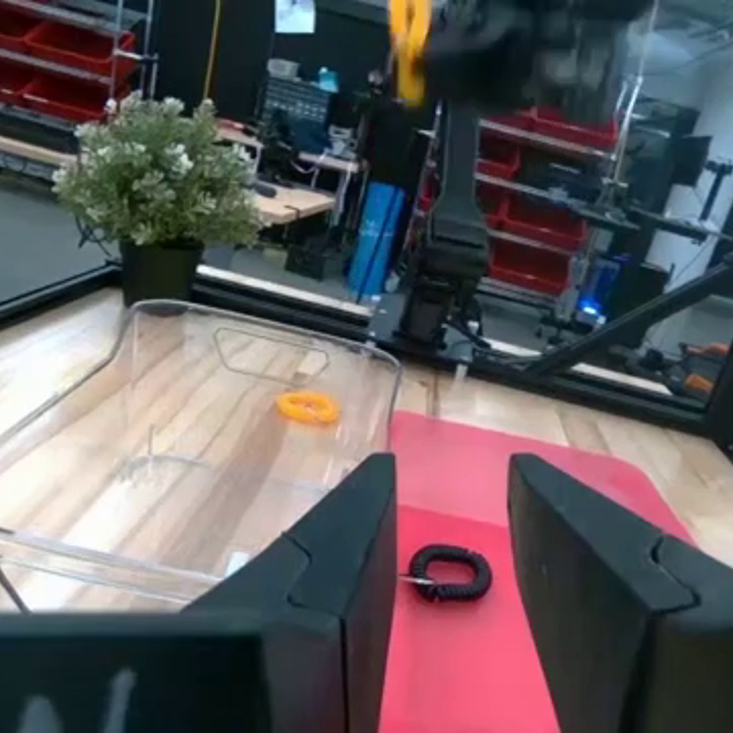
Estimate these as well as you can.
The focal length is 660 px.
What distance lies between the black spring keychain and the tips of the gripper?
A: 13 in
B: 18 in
A

